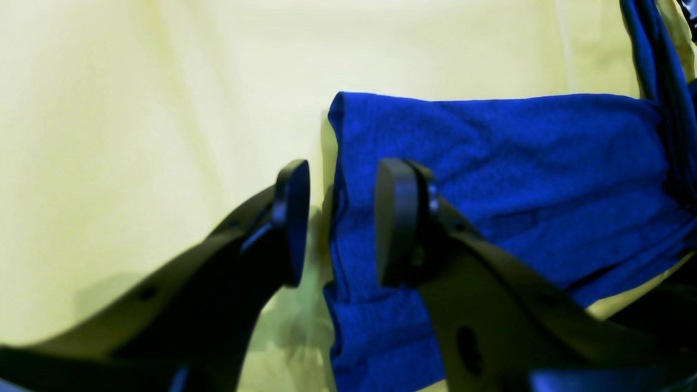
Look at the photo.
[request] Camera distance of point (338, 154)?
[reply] Around 17.0 cm.
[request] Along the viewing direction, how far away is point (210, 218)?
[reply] Close to 15.7 cm.
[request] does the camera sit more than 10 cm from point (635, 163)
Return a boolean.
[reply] true
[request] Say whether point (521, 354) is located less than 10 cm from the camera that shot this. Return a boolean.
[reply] true
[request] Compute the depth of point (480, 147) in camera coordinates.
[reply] 20.3 cm, roughly.
